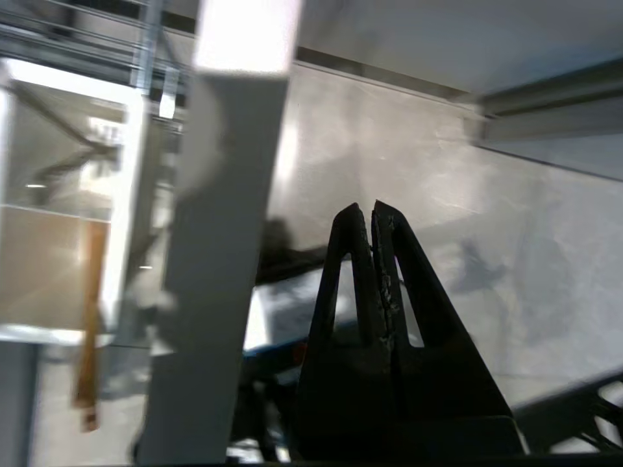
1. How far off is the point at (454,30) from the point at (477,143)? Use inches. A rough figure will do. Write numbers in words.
eighteen inches
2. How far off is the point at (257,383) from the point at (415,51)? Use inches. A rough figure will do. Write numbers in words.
twenty-three inches
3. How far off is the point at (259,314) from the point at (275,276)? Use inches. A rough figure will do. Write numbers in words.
three inches
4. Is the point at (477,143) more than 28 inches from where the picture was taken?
yes
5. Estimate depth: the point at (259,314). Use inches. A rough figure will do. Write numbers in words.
twenty-six inches
